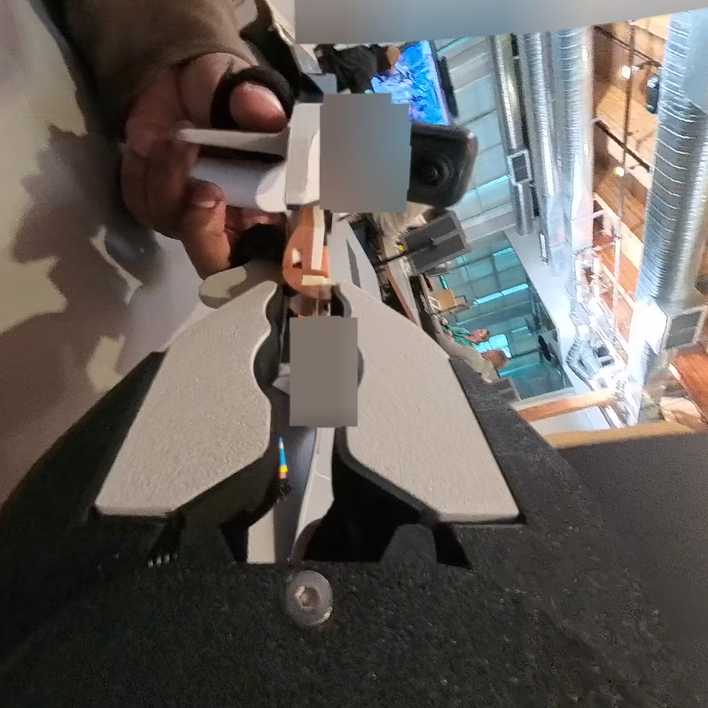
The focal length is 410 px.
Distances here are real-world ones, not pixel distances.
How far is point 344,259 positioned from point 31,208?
0.563 metres

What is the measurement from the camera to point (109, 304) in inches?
7.37

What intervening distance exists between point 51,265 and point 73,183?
5.3 cm

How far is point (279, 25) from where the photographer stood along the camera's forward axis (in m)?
0.441

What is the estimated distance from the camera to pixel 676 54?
2428 mm

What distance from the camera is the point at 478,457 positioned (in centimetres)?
7.8

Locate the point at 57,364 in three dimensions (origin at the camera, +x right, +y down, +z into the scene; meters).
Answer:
(-0.122, 0.004, 0.154)

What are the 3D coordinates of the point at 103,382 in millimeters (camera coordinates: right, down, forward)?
(-114, 12, 174)

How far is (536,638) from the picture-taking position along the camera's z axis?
54mm

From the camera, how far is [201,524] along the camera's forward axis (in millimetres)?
65

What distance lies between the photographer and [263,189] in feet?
0.631

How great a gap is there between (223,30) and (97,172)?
0.105 m

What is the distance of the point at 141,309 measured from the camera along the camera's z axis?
20.7 cm

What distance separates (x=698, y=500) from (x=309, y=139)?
60.8cm

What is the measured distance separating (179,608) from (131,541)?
1.5 cm

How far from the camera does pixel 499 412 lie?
0.286 ft

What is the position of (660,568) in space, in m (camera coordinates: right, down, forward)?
(0.311, 0.217, 0.494)
